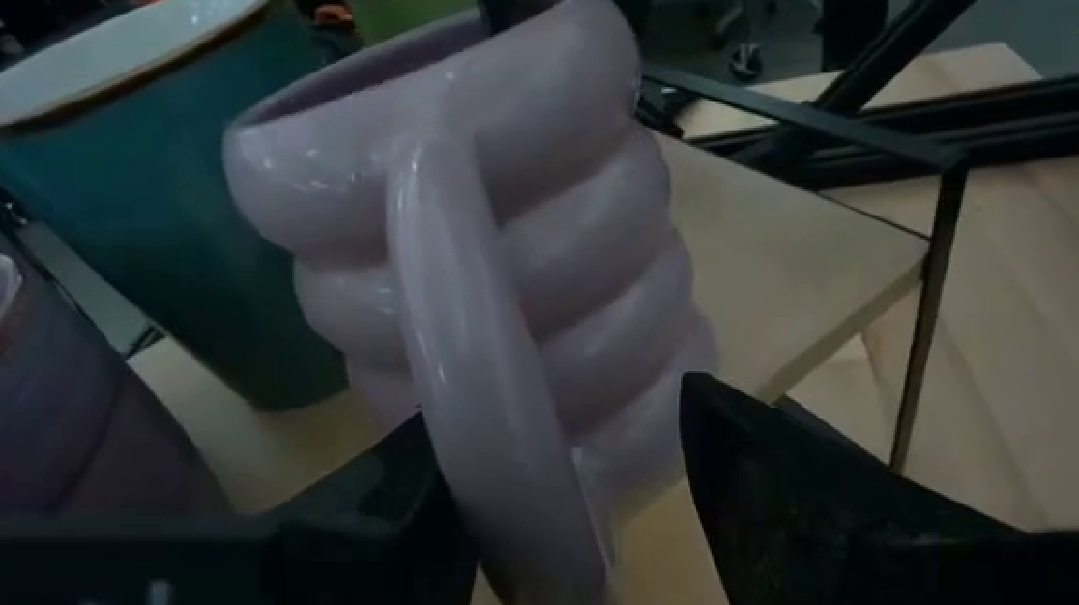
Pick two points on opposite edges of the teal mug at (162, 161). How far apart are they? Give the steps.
Real span ≈ 13.4 cm
Endpoints: (100, 26), (276, 406)
Span in the image = sqrt((276 - 100)^2 + (406 - 26)^2) = 419 px
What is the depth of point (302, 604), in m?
0.038
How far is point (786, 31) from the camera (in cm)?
242.3
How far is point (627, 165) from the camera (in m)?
0.110
